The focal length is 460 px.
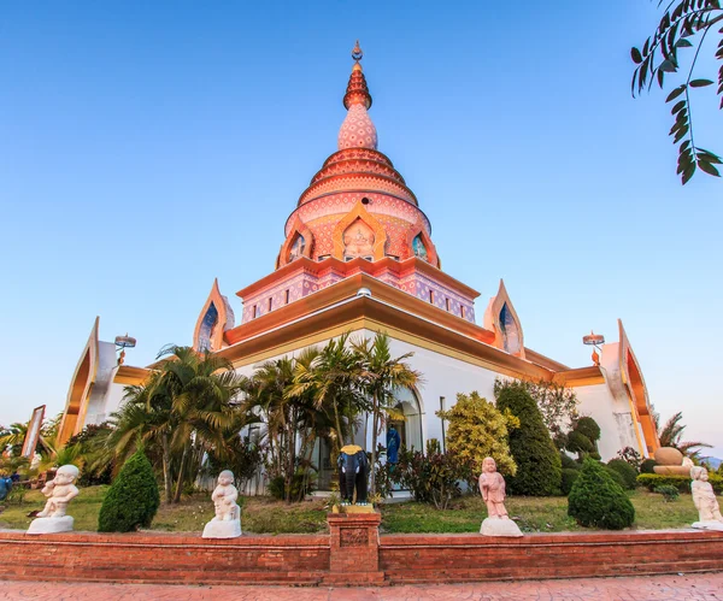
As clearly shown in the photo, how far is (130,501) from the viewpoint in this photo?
257 inches

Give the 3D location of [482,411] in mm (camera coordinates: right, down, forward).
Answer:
(2618, 2396, 9984)

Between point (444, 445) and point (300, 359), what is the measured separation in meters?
4.61

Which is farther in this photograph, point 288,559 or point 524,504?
point 524,504

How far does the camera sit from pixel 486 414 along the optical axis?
32.8ft

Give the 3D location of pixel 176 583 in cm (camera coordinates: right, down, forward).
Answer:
(-214, 328, 536)

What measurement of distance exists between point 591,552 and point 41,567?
684 centimetres

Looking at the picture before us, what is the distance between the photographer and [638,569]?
571 centimetres

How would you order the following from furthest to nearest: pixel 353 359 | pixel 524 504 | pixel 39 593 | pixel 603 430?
pixel 603 430
pixel 524 504
pixel 353 359
pixel 39 593

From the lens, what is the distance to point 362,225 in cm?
1805

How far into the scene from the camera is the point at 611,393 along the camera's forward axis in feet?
57.9

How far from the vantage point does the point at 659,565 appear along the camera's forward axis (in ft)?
19.0

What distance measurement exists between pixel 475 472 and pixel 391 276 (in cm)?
840

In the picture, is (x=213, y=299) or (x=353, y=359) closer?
(x=353, y=359)

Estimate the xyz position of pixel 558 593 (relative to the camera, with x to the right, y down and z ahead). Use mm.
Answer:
(2118, 3147, 4965)

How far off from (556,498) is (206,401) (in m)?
8.36

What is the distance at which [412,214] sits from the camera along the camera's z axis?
19484 mm

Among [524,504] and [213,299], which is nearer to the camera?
[524,504]

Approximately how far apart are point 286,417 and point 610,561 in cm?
593

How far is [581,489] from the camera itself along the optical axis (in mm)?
7410

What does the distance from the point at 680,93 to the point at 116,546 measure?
689 cm

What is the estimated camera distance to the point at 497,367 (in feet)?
48.6

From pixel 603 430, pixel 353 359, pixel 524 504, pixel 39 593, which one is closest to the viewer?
pixel 39 593
